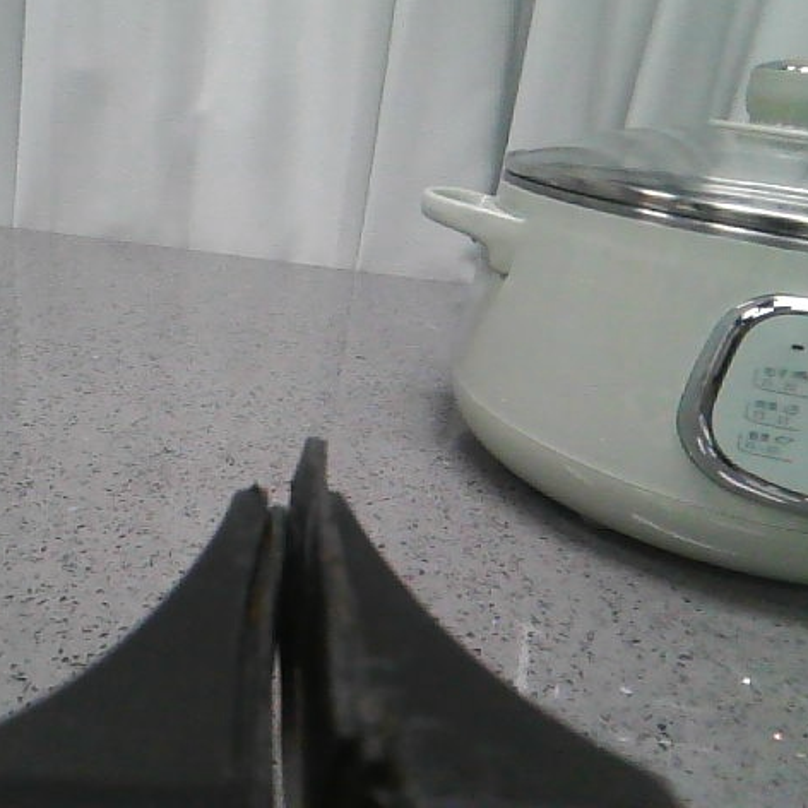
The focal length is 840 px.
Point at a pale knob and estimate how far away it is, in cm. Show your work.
Position in the image: (796, 93)
Edge pixels: (792, 127), (801, 61)
Size in pixels = sqrt((801 - 792)^2 + (127 - 61)^2) = 67 px
Physical size ≈ 2.7 cm
Depth = focal length * physical size / size in pixels = 840 * 2.7 / 67 = 33.9 cm
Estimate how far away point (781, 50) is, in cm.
71.1
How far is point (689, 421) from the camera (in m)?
0.296
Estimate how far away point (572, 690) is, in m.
0.255
